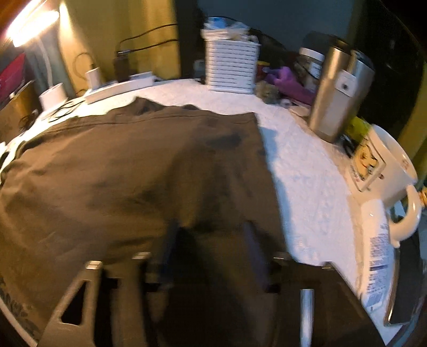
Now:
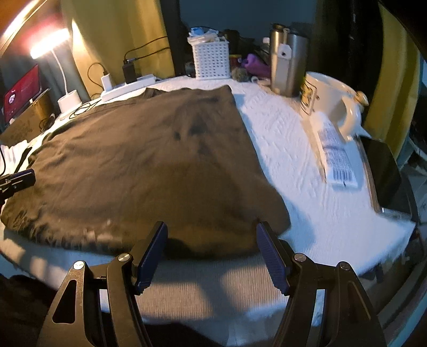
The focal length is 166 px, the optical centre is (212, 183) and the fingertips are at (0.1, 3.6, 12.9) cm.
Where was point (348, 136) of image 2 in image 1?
[397, 241]
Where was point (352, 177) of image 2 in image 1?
[381, 298]
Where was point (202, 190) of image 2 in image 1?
out of view
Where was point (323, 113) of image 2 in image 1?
[382, 204]
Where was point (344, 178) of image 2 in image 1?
[374, 302]
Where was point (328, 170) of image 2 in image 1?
[365, 297]
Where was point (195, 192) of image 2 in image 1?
out of view
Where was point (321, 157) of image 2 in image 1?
[363, 276]
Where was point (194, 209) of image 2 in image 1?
out of view
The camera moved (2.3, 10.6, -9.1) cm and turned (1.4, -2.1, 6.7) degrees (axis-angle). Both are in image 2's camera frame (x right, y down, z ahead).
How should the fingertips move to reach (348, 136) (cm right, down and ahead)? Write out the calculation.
Match in image 1: (397, 241)
Lens distortion: too large to triangulate
Depth ≈ 16.4 cm
Right of the camera ≈ 18.8 cm
Down from the camera ≈ -6.5 cm
Offset = (right, down, depth) - fingertips = (18.8, -6.5, 16.4) - (0.1, 3.6, 12.9) = (18.7, -10.1, 3.5) cm
Between the fingers? no
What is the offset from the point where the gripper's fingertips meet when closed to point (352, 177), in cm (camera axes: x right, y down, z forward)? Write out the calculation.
Match in image 1: (381, 298)
Lens distortion: too large to triangulate
Depth ≈ 14.5 cm
Right of the camera ≈ 16.8 cm
Down from the camera ≈ -0.7 cm
Offset = (right, down, depth) - fingertips = (16.8, -0.7, 14.5) - (0.1, 3.6, 12.9) = (16.7, -4.3, 1.6) cm
Between the fingers? no
